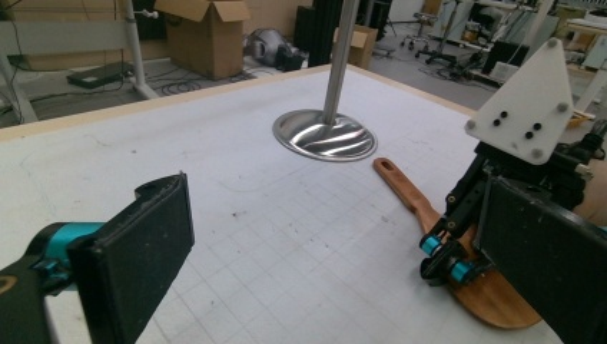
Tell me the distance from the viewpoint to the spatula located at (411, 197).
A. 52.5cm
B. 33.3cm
B. 33.3cm
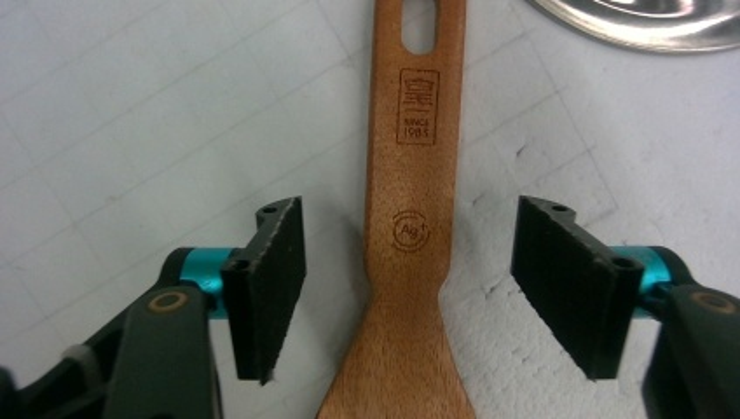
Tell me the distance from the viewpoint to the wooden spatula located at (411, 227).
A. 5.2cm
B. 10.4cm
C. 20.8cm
B. 10.4cm
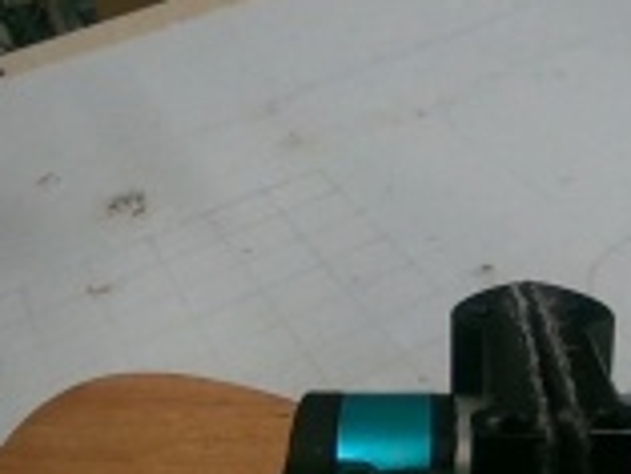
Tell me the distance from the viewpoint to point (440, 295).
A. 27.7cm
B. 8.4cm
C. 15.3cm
A. 27.7cm
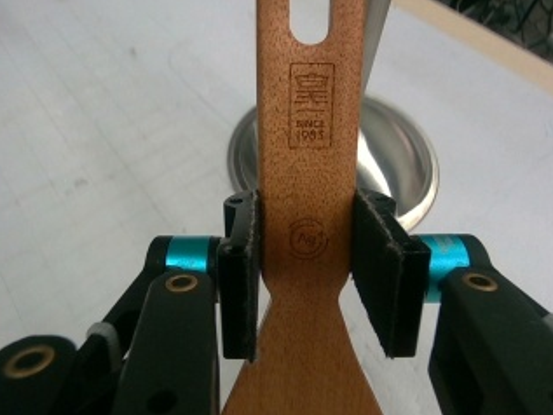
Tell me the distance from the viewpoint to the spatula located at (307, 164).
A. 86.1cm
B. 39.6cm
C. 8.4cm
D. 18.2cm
C. 8.4cm
